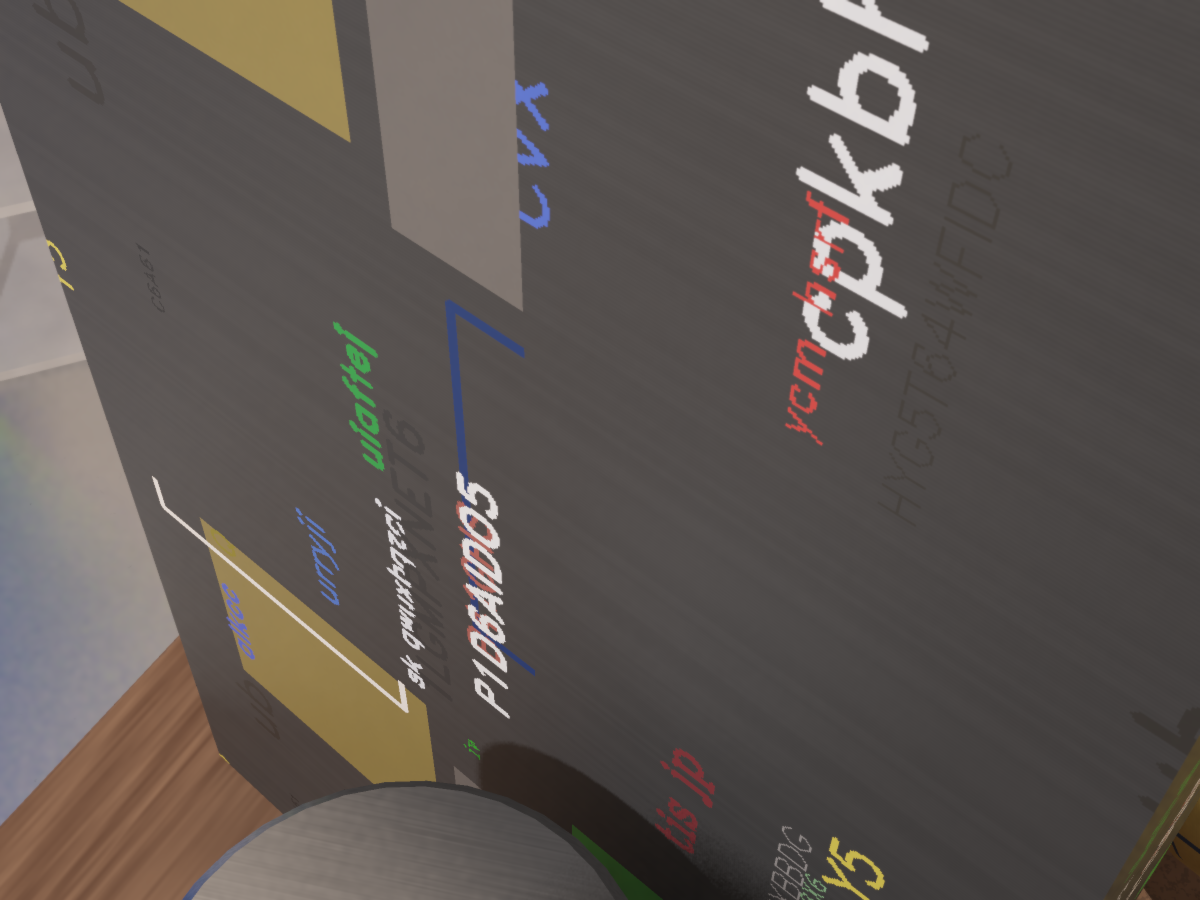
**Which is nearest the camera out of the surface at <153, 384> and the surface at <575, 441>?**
the surface at <575, 441>

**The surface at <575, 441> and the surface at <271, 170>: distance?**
5.0 cm

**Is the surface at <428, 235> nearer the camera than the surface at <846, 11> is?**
no

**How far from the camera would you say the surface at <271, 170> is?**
17.9 cm

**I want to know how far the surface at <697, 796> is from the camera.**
19.6 cm

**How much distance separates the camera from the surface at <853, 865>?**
17.8 cm

